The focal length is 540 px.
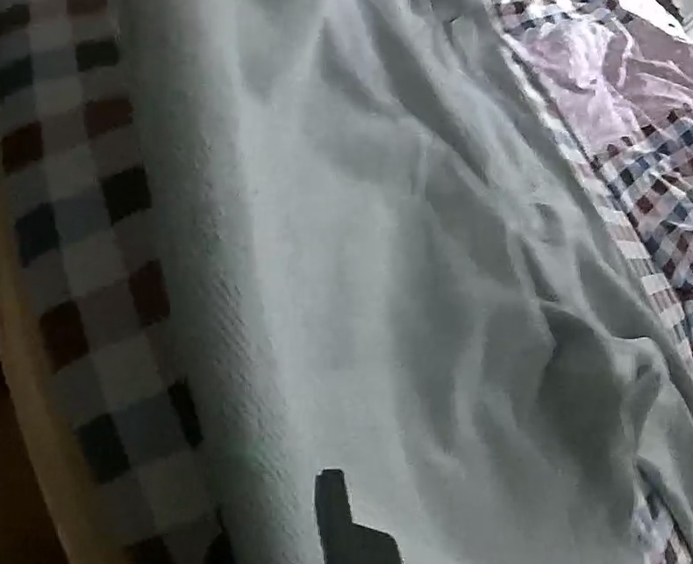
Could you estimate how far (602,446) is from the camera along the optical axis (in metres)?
0.27

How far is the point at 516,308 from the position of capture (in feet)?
0.94

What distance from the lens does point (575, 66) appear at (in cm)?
75.2

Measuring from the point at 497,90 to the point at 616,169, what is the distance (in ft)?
1.25

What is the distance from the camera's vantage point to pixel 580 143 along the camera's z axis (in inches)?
28.14

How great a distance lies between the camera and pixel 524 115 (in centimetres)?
46.4

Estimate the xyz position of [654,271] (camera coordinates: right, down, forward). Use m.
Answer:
(0.438, -0.027, 0.679)

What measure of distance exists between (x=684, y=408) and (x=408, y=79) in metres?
0.39

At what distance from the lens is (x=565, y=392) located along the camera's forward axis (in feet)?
0.92

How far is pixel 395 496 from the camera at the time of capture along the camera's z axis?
19.1cm

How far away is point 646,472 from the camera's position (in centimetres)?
36.4

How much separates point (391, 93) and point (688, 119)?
768 millimetres

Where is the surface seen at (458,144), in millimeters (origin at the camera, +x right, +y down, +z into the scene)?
(73, -90, 340)

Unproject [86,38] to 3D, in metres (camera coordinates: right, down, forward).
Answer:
(-0.132, -0.133, 0.241)

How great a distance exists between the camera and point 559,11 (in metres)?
0.80
